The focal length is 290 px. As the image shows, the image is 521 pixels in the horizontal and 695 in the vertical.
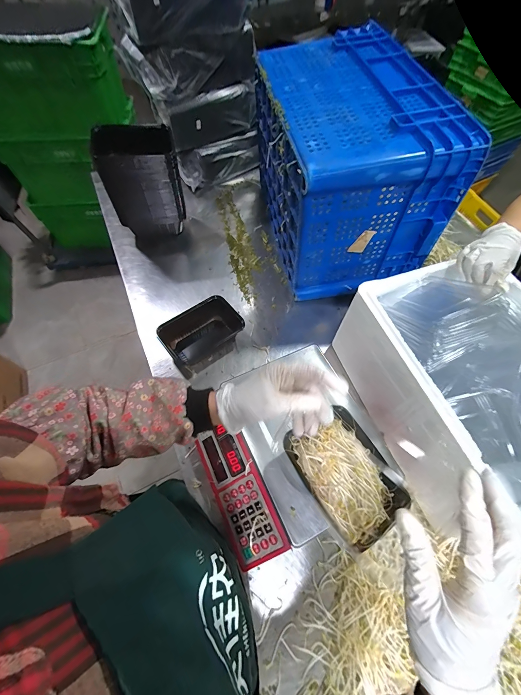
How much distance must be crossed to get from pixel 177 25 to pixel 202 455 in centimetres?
99.5

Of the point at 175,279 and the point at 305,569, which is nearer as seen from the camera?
the point at 305,569

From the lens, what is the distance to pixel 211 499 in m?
0.565

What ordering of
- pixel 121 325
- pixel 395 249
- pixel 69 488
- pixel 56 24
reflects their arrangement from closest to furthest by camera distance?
pixel 69 488 → pixel 395 249 → pixel 56 24 → pixel 121 325

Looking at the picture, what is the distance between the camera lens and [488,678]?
0.687 feet

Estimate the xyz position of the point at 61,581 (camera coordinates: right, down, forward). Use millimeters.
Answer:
(-137, 162, 203)

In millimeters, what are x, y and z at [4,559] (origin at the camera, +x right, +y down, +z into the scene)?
(-167, 138, 192)

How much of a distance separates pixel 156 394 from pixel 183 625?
21.5cm

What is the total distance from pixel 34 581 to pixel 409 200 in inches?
28.94

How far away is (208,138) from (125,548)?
1.092m

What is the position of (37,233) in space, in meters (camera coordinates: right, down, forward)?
(-1.466, -0.751, 1.934)

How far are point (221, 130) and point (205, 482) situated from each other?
3.344ft

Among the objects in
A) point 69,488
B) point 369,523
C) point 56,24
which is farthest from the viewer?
point 56,24

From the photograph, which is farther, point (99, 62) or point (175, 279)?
point (99, 62)

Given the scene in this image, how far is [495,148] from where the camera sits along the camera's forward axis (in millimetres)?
1848

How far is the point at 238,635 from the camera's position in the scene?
31.7cm

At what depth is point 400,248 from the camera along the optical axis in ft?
2.259

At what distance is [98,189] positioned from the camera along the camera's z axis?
0.991 m

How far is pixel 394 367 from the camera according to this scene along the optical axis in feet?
1.730

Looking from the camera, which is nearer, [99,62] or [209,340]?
[209,340]

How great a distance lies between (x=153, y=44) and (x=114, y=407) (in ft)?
2.922

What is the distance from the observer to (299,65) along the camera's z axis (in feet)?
2.261

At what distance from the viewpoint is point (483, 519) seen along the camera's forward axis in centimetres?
22.6
